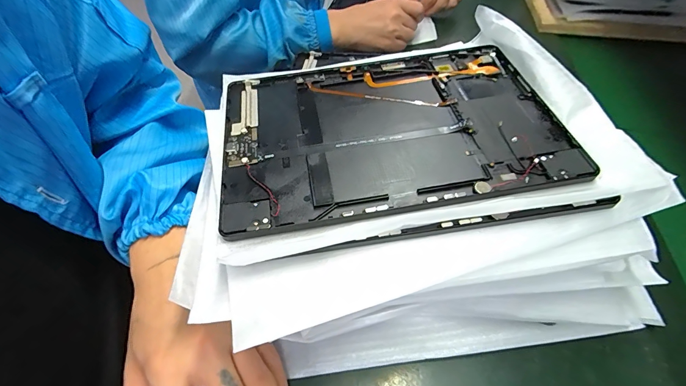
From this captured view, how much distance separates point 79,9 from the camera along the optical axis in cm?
24.7

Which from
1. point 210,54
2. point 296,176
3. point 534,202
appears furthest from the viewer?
point 210,54

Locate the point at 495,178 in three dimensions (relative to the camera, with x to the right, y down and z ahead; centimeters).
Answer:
(9.7, -0.9, 22.2)

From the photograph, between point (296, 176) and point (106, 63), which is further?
point (106, 63)

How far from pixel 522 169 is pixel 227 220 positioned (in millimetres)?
188

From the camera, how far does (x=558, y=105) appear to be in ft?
0.81

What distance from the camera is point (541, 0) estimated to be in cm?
54.6

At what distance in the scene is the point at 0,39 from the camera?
0.562 feet

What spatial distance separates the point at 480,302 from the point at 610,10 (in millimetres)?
484

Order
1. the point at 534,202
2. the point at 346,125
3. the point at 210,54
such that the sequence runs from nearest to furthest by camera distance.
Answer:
the point at 534,202
the point at 346,125
the point at 210,54

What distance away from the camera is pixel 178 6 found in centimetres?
40.7

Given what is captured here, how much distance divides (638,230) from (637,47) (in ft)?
1.44

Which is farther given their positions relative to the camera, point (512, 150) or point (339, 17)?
point (339, 17)

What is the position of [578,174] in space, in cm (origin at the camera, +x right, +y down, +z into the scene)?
(14.5, -1.1, 21.4)

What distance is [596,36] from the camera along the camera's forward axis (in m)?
0.50

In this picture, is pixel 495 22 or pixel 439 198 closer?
pixel 439 198

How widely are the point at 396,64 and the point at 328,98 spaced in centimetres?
6.8

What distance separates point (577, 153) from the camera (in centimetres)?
22.6

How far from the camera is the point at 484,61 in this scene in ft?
0.95

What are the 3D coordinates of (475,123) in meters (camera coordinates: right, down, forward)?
(0.094, -0.049, 0.247)

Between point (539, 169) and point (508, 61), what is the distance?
4.37 inches

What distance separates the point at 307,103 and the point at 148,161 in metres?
0.14

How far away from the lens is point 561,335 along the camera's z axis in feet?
0.80
